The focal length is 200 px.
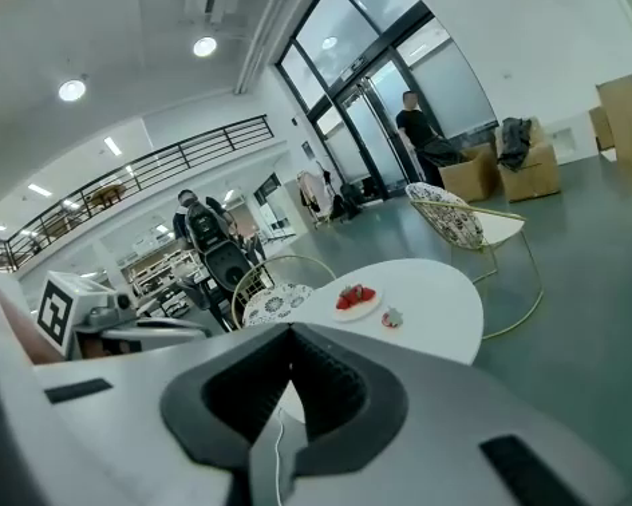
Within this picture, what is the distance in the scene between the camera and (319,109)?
3.988m

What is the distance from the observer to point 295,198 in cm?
520.7

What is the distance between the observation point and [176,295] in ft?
13.184

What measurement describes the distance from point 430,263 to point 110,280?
17.142 feet

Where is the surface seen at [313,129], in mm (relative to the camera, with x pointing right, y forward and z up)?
(0, 4427, 3033)

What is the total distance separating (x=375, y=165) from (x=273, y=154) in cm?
262.7

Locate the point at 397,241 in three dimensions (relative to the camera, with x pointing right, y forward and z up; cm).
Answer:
(106.8, 260.3, 13.6)

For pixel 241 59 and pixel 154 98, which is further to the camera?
pixel 241 59

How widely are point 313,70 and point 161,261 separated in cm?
560.8

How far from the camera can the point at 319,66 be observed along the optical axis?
334.3 centimetres

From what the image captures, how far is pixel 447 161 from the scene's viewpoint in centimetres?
230.2

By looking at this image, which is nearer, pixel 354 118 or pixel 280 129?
pixel 354 118

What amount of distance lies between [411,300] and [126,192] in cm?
555.8

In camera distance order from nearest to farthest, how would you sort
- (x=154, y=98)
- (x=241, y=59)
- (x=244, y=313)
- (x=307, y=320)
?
(x=307, y=320) → (x=244, y=313) → (x=154, y=98) → (x=241, y=59)

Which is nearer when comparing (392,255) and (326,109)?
(392,255)

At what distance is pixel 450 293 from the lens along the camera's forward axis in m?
0.383

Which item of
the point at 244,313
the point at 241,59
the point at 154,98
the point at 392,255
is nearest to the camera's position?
the point at 244,313

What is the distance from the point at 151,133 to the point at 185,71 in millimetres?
1801

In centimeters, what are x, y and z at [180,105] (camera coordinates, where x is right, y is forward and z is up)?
(-348.6, 371.7, 379.8)

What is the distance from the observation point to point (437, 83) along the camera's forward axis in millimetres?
2274

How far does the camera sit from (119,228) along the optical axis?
320.2 centimetres

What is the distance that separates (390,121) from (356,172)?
1428 millimetres

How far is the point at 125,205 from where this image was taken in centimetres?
310.0
